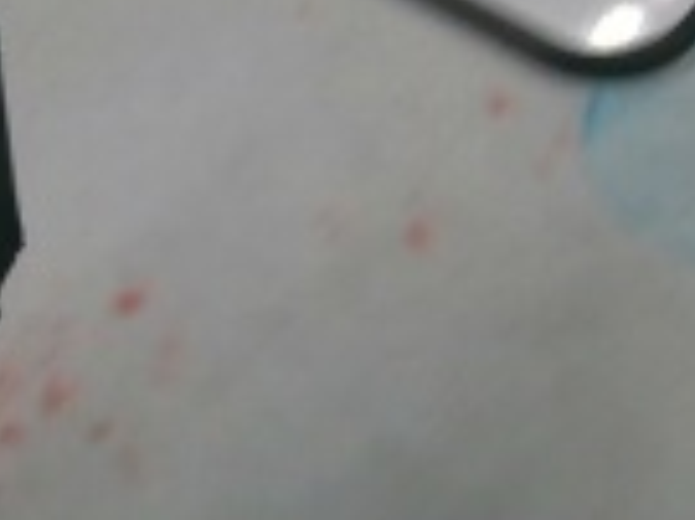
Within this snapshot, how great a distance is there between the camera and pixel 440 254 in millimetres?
173

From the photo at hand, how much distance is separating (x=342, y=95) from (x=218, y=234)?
0.111 feet

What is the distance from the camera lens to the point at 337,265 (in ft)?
0.571

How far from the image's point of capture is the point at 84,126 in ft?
0.631

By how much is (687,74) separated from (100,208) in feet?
0.330

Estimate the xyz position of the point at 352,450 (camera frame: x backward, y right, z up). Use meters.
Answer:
(-0.158, 0.001, -0.026)

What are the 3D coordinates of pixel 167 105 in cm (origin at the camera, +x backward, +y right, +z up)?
(-19.3, -3.2, 2.7)

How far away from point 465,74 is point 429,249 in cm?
3.6

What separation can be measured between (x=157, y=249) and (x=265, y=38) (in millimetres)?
47

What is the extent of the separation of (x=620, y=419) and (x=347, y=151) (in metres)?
0.061

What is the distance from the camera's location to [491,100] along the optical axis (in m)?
0.188

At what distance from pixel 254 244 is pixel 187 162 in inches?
0.82

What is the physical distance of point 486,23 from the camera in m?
0.194

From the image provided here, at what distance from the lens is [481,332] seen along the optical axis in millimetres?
166

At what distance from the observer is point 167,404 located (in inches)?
6.45

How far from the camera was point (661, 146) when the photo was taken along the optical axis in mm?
181

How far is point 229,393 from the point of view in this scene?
0.164 m

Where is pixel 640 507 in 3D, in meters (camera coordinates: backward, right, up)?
(-0.151, 0.038, -0.032)
